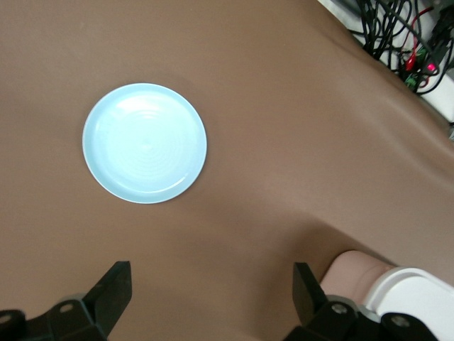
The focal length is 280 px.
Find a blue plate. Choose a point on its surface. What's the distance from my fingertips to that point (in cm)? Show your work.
Where the fingertips would meet: at (212, 277), depth ≈ 16.4 cm
Blue plate: at (145, 142), depth ≈ 43.8 cm
Forward = object depth - fingertip depth = 43.8 - 16.4 = 27.4 cm
Right of the fingertips ≈ -12.3 cm
Down from the fingertips ≈ -11.2 cm
Distance = √(forward² + right² + down²) = √(27.4² + (-12.3)² + (-11.2)²) = 32.1 cm
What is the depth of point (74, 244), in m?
0.439
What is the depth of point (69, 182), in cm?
42.7
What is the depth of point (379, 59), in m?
0.521
